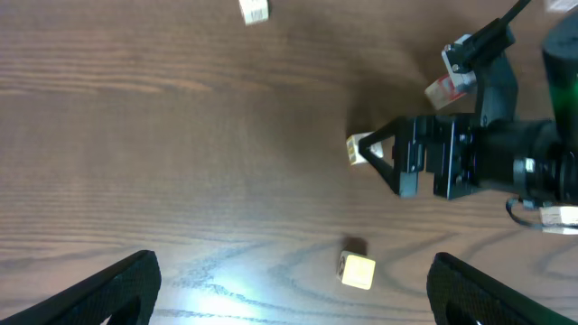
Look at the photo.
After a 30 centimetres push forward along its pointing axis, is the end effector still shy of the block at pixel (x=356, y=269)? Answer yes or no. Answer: no
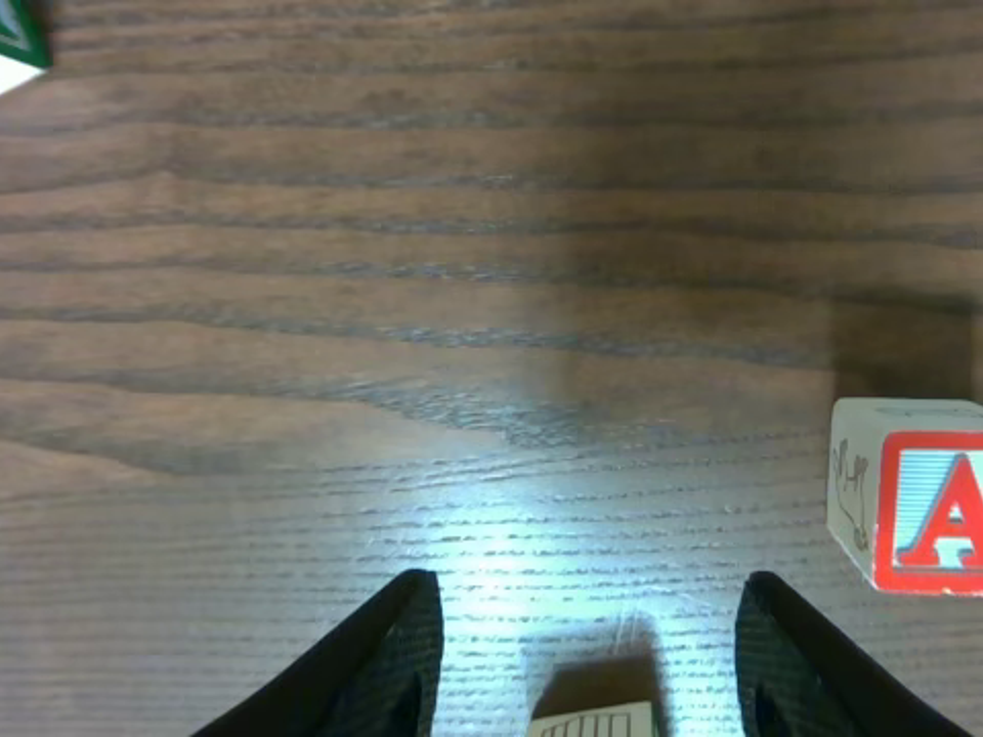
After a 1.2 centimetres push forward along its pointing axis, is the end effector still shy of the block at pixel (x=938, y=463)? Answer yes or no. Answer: yes
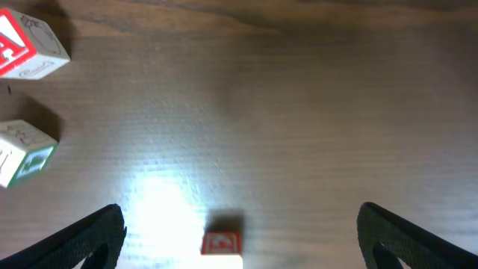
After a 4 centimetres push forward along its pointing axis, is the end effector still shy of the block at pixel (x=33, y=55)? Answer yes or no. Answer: yes
